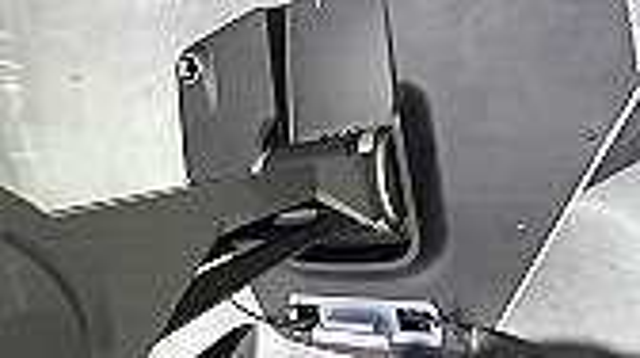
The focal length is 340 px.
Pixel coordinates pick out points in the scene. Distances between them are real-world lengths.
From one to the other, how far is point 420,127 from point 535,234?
0.166 m

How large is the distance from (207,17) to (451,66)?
2.567 ft

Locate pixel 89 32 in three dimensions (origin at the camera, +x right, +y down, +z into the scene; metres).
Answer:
(-0.805, -0.515, 1.205)

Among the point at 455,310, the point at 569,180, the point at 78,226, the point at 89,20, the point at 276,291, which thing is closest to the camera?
the point at 78,226

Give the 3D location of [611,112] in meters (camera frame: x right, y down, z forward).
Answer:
(0.277, -0.063, 0.325)

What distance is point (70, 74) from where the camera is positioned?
1.301m

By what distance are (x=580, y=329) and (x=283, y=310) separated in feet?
1.728

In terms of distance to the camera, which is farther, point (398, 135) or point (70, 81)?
point (70, 81)

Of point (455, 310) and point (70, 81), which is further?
point (70, 81)

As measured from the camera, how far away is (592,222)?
58.5cm

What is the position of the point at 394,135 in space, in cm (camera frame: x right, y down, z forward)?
(8.4, -4.9, 38.5)

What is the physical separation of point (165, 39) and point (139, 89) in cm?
19.6

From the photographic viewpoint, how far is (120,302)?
0.462ft

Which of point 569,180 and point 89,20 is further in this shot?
point 89,20

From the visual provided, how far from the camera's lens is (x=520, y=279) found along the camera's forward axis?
14.52 inches

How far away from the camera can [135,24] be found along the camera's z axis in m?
1.087

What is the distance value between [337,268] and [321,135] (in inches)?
8.09

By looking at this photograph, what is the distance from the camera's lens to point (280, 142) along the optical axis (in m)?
0.546

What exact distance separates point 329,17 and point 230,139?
25.6 centimetres

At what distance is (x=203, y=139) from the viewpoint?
0.625 meters

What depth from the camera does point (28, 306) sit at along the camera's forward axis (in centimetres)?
10.6

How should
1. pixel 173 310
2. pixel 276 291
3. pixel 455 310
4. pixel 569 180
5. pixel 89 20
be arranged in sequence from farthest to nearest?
pixel 89 20 > pixel 276 291 > pixel 455 310 > pixel 569 180 > pixel 173 310

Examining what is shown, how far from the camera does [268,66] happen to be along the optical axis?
21.47 inches
